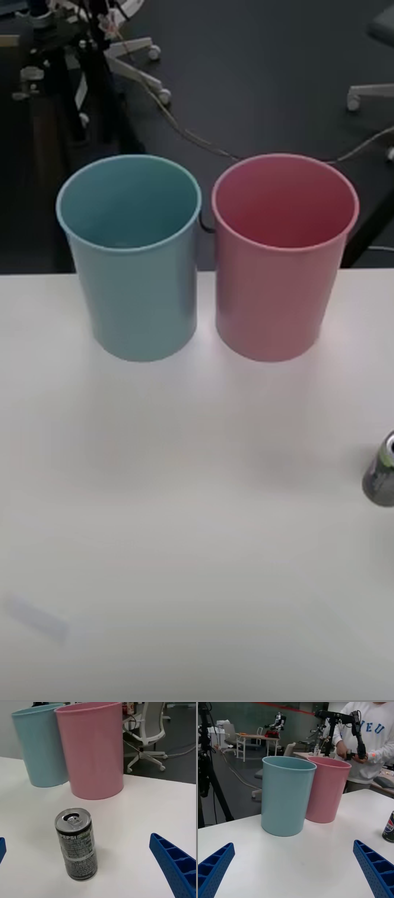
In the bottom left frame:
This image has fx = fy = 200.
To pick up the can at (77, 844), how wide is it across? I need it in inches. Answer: Maybe 2 in.
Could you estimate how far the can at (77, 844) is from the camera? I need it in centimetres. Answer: Looks like 26 cm.
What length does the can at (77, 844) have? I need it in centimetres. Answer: 11 cm, roughly.
